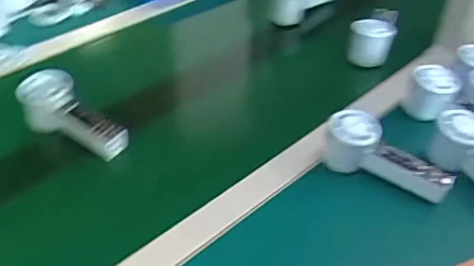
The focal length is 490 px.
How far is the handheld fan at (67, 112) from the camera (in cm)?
65.2
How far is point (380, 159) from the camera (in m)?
0.59
